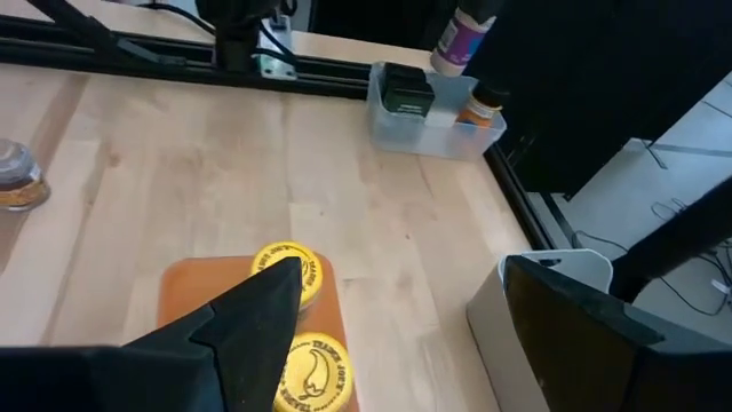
<question>Estimate how much forward motion is left before the fingertips draw even with the lone jar near 13,176. In centimetres, please. Roughly is fine. Say it as you would aloud.</question>
<answer>twenty centimetres</answer>
<question>Checking alignment with the lone jar near 13,176: does the arm go left or right?</question>
<answer>left</answer>
